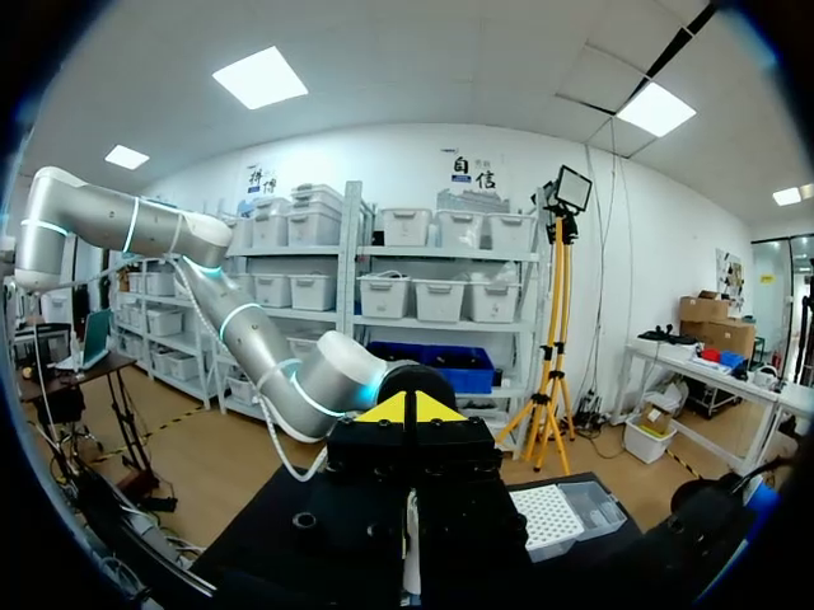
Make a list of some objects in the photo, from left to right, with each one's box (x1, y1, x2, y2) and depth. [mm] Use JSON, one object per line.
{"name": "white storage bin", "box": [226, 375, 253, 404], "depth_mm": 1740}
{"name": "white storage bin", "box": [254, 274, 291, 308], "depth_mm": 1695}
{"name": "white storage bin", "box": [286, 211, 341, 247], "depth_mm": 1606}
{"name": "white storage bin", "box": [287, 338, 318, 360], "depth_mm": 1643}
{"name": "white storage bin", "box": [289, 274, 336, 311], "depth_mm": 1642}
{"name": "white storage bin", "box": [359, 274, 411, 319], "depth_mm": 1504}
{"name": "white storage bin", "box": [382, 208, 432, 247], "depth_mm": 1538}
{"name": "white storage bin", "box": [412, 280, 467, 322], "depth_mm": 1462}
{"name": "white storage bin", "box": [436, 211, 485, 249], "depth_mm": 1544}
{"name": "white storage bin", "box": [468, 282, 520, 323], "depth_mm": 1456}
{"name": "white storage bin", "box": [486, 214, 537, 252], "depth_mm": 1497}
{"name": "yellow tripod", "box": [496, 215, 575, 475], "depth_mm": 1632}

